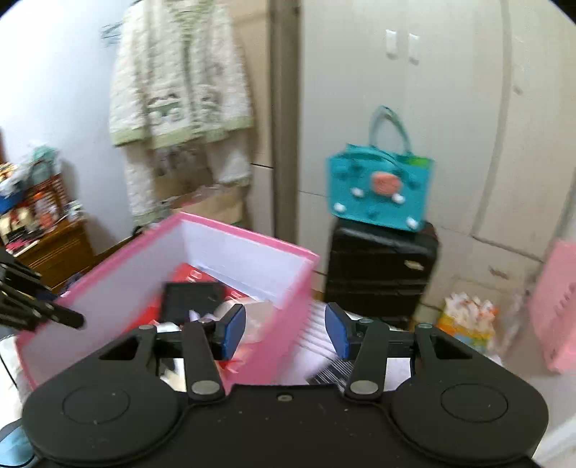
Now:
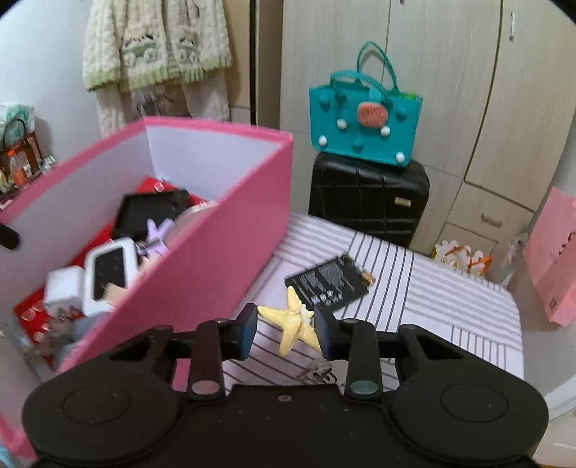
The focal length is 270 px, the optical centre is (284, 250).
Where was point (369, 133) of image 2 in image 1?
[383, 201]
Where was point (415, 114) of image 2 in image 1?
[425, 181]
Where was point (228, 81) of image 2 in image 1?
[249, 140]
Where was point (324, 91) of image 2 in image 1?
[341, 161]
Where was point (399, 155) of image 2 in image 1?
[411, 221]
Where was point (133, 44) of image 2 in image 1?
[158, 103]
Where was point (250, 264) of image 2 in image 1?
[280, 359]
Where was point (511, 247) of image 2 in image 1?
[519, 297]
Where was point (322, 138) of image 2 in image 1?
[340, 205]
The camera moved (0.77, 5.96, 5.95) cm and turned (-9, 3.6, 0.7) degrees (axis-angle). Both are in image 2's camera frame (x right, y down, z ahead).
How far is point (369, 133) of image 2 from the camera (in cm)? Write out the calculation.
Match in image 1: (383, 201)
Lens distortion: too large to triangulate
Estimated depth ≈ 66.6 cm
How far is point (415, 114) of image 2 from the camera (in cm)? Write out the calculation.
Match in image 1: (425, 181)
Lens distortion: too large to triangulate
Estimated depth ≈ 58.2 cm
